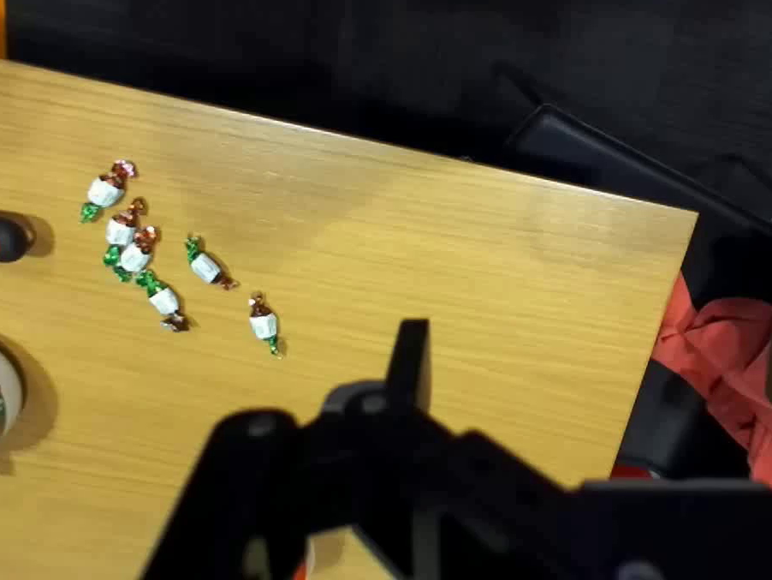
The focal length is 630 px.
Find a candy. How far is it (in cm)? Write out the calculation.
Location: (203, 266)
Endpoints: (186, 243), (226, 290)
Span in the image = √((226 − 186)² + (290 − 243)²) = 62 px
True span ≈ 5.2 cm
Depth = focal length × true span ÷ span in the image = 630 × 5.2 ÷ 62 = 52.8 cm
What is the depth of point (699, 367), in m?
0.87
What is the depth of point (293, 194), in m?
0.53
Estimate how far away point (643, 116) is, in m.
1.28
